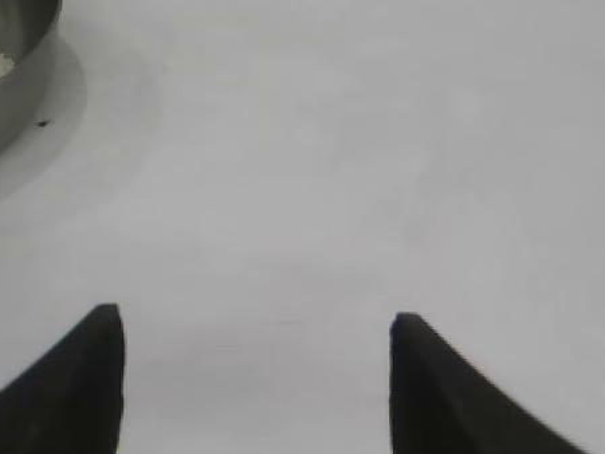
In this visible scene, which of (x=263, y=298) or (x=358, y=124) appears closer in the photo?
(x=263, y=298)

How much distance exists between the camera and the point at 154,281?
1.174 feet

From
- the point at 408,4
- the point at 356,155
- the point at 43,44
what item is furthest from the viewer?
the point at 408,4

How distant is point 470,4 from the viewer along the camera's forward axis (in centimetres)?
50.6

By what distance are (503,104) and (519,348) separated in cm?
16.9

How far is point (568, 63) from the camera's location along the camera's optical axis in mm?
474

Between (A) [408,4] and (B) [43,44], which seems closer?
(B) [43,44]

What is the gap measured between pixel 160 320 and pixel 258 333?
50mm

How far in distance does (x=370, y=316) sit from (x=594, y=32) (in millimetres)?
287

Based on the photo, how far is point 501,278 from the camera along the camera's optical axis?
1.234 ft

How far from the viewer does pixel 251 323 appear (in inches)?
13.77

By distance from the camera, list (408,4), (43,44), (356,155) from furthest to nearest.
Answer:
(408,4) > (356,155) > (43,44)

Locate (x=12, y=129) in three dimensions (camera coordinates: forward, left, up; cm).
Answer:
(38.0, 16.4, 5.5)

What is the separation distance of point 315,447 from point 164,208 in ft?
0.494

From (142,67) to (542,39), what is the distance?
10.97 inches

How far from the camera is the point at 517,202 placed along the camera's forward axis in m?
0.405

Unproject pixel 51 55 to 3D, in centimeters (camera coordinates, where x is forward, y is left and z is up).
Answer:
(37.8, 14.2, 9.7)

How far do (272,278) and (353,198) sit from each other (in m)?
0.071

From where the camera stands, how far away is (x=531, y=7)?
50.9 cm

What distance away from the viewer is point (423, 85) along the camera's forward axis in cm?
45.4

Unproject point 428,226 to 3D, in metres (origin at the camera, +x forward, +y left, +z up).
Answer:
(0.391, -0.070, 0.001)

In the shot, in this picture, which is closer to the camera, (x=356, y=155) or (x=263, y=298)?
(x=263, y=298)

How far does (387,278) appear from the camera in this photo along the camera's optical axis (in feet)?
1.214
